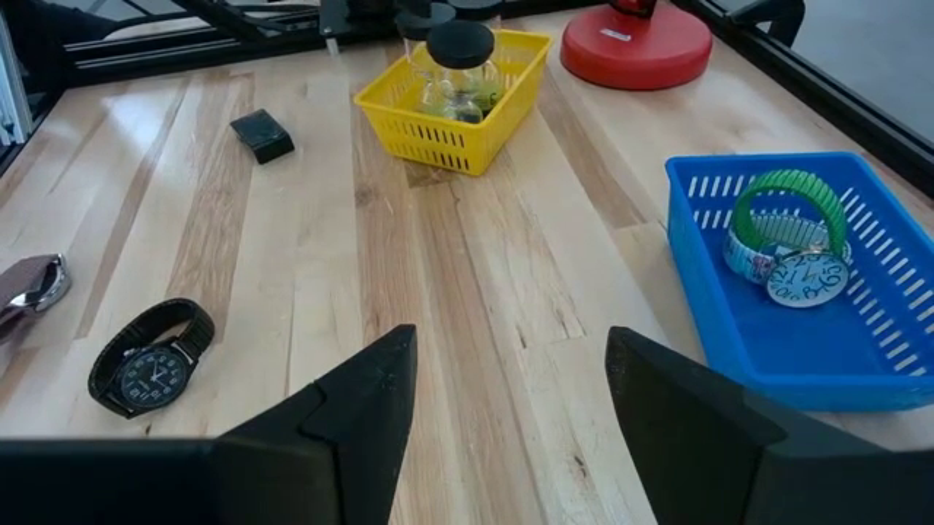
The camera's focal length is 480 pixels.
With respect to the blue basket at (x=838, y=356), the fingertips show up on the left side of the frame.
As seen in the photo, from the green-banded watch the gripper is off to the left.
Along the image's vertical axis, the blue basket at (x=838, y=356) is displaced from the green-banded watch in this direction: down.
